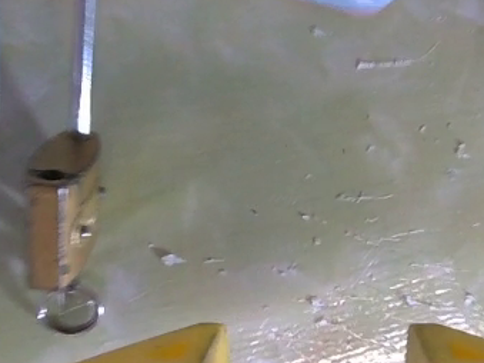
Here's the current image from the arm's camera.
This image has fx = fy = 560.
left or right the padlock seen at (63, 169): Left
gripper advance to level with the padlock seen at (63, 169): 3.1 cm
